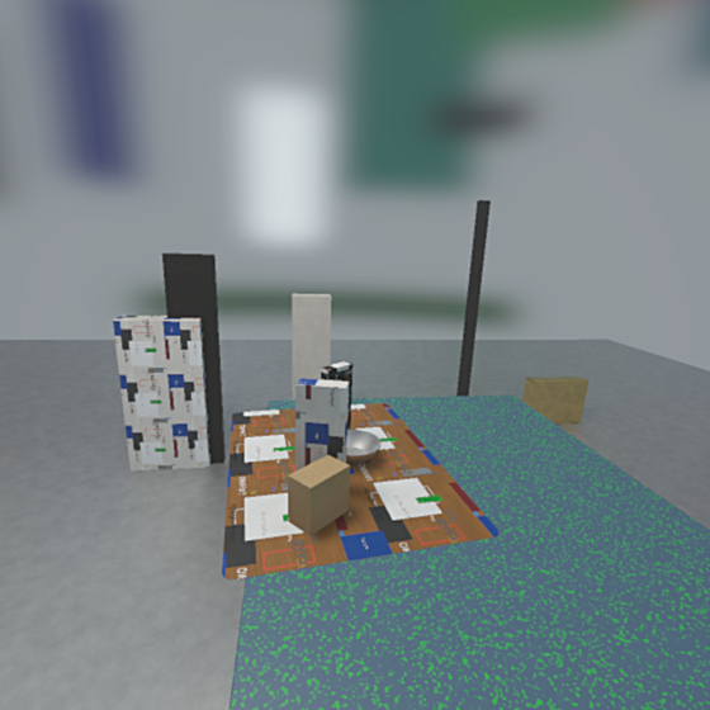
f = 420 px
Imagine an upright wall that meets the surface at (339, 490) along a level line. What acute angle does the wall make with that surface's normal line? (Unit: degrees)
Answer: 90
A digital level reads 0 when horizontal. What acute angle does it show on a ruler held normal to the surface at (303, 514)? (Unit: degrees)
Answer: 0
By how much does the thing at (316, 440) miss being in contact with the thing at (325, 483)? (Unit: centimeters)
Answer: 1.4
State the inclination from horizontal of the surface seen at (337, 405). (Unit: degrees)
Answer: 90
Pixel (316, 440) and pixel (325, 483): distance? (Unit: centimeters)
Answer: 10.5
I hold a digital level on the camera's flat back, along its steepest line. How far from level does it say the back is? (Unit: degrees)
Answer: 75
